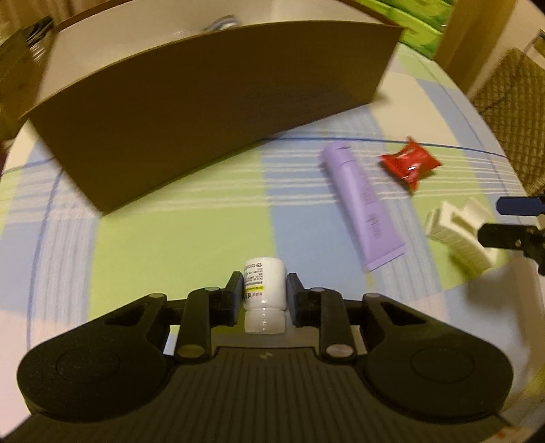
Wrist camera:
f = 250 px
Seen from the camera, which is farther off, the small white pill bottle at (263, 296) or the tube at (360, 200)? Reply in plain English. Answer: Between the small white pill bottle at (263, 296) and the tube at (360, 200), the more distant from the lens is the tube.
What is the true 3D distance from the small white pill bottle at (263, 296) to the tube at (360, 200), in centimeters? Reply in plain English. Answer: The straight-line distance between the small white pill bottle at (263, 296) and the tube at (360, 200) is 11.4 cm.
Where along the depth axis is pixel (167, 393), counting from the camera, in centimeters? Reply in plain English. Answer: Pixel (167, 393) sits 4.3 cm from the camera.
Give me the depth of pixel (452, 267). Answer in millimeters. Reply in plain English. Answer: From the viewpoint of this photo, pixel (452, 267) is 190 mm away.
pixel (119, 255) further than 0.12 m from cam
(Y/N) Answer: Y
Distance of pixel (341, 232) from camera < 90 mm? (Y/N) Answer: N
